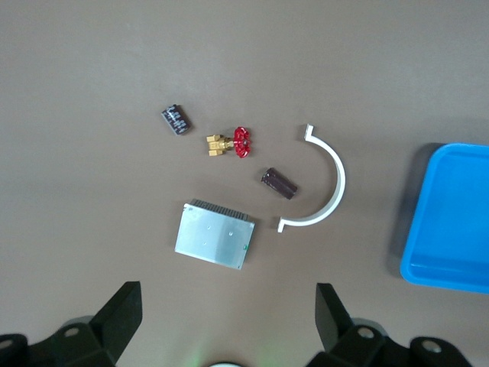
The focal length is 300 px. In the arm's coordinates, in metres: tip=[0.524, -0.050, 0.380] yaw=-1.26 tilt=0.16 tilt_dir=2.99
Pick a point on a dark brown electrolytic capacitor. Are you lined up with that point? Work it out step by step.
Dark brown electrolytic capacitor: pixel (279, 183)
Going straight down, the gripper lands at: (256, 171)
Offset right in the picture ≈ 0.041 m
Offset up in the picture ≈ -0.017 m
Picture right, in the arm's axes = (cos(yaw), sin(yaw)) = (cos(-1.26), sin(-1.26)) = (0.306, -0.952)
Picture up, in the arm's axes = (-sin(yaw), cos(yaw)) = (0.952, 0.306)
Move = offset right · picture right + offset up · picture up = 0.041 · (0.306, -0.952) + (-0.017) · (0.952, 0.306) = (-0.004, -0.044) m
Target = tip + move = (0.524, -0.050) + (-0.004, -0.044) = (0.520, -0.094) m
Length of the move = √((-0.004)² + (-0.044)²) = 0.044 m
Lined up (within 0.02 m)? 0.044 ≥ 0.02, so no
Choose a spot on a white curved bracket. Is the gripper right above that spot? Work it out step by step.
White curved bracket: pixel (330, 206)
Going straight down, the gripper lands at: (256, 171)
Offset right in the picture ≈ 0.131 m
Offset up in the picture ≈ -0.060 m
Picture right, in the arm's axes = (cos(yaw), sin(yaw)) = (cos(-1.26), sin(-1.26)) = (0.306, -0.952)
Picture up, in the arm's axes = (-sin(yaw), cos(yaw)) = (0.952, 0.306)
Move = offset right · picture right + offset up · picture up = 0.131 · (0.306, -0.952) + (-0.060) · (0.952, 0.306) = (-0.017, -0.143) m
Target = tip + move = (0.524, -0.050) + (-0.017, -0.143) = (0.507, -0.193) m
Length of the move = √((-0.017)² + (-0.143)²) = 0.144 m
Lined up (within 0.02 m)? 0.144 ≥ 0.02, so no
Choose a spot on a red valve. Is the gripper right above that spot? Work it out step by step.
Red valve: pixel (241, 141)
Going straight down, the gripper lands at: (256, 171)
Offset right in the picture ≈ -0.022 m
Offset up in the picture ≈ 0.059 m
Picture right, in the arm's axes = (cos(yaw), sin(yaw)) = (cos(-1.26), sin(-1.26)) = (0.306, -0.952)
Picture up, in the arm's axes = (-sin(yaw), cos(yaw)) = (0.952, 0.306)
Move = offset right · picture right + offset up · picture up = -0.022 · (0.306, -0.952) + 0.059 · (0.952, 0.306) = (0.049, 0.039) m
Target = tip + move = (0.524, -0.050) + (0.049, 0.039) = (0.573, -0.011) m
Length of the move = √(0.049² + 0.039²) = 0.063 m
Lined up (within 0.02 m)? 0.063 ≥ 0.02, so no
